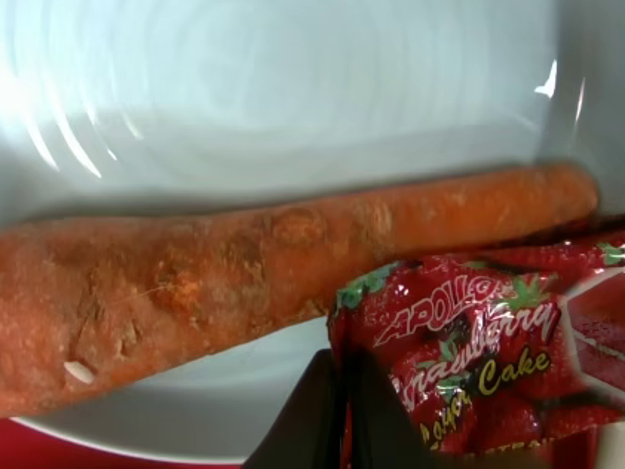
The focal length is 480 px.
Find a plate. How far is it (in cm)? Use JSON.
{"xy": [132, 74], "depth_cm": 10.9}
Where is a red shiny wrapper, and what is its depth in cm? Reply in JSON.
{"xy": [548, 336], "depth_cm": 10.4}
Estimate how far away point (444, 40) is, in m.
0.12
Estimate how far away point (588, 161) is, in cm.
11.8
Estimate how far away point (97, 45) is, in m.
0.11
